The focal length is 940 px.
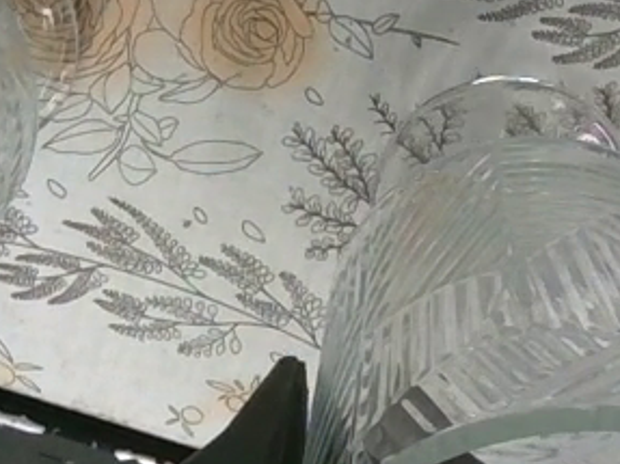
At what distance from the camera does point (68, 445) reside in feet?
0.84

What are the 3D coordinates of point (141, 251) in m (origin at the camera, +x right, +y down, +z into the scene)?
(-0.041, 0.005, 0.231)

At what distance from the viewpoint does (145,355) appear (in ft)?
0.80

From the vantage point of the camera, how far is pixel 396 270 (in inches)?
4.97

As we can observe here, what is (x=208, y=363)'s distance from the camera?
244 millimetres

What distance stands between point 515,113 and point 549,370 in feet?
0.38

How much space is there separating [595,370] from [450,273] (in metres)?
0.03

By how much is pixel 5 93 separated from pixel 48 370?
0.351 ft

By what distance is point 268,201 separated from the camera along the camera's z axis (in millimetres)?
223

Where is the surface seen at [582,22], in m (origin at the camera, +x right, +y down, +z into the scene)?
(0.059, -0.045, 0.201)

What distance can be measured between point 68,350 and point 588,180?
0.15 m

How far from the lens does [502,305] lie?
0.11 meters

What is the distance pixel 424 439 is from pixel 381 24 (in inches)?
5.08

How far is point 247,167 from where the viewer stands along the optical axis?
0.22m

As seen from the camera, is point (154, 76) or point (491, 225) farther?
point (154, 76)

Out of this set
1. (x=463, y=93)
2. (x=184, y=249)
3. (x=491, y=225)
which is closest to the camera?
(x=491, y=225)

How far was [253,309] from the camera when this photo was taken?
0.23m

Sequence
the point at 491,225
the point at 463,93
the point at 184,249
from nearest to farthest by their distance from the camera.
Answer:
the point at 491,225
the point at 463,93
the point at 184,249

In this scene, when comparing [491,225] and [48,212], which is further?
[48,212]

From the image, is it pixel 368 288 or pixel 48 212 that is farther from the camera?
pixel 48 212

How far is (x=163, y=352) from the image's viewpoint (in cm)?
24.3

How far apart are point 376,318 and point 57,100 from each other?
0.12 metres

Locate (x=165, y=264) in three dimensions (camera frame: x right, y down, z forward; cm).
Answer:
(-3.5, 0.8, 23.2)
